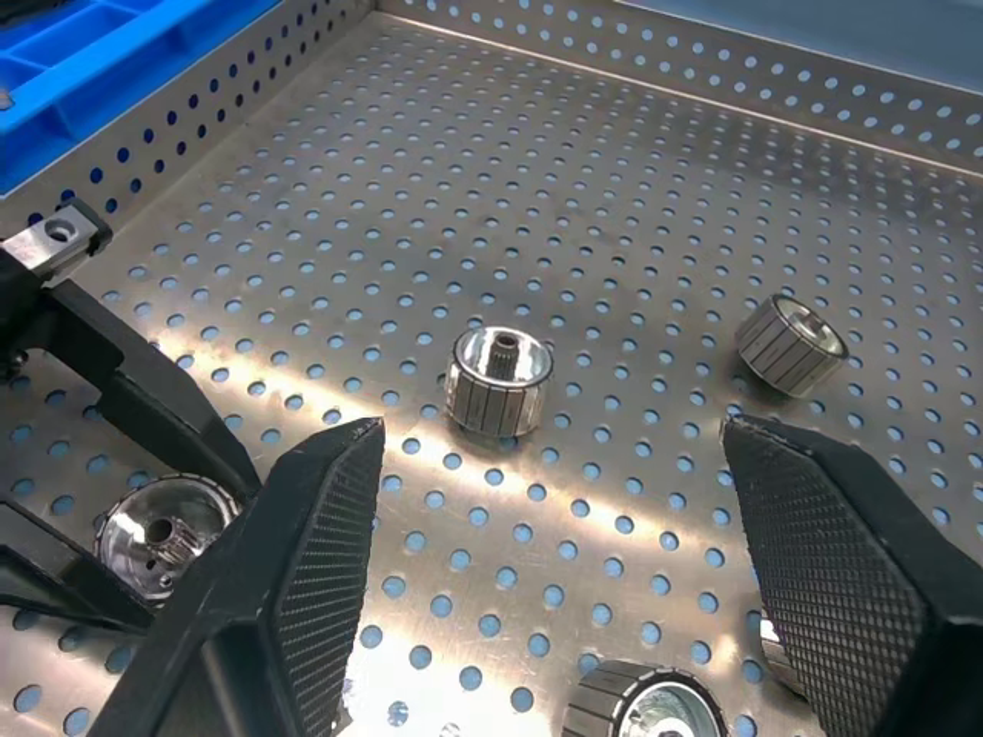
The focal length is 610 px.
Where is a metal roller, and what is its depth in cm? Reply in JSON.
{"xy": [790, 346], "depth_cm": 23.2}
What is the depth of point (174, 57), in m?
0.270
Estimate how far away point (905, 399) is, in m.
0.260
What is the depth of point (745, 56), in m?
0.371
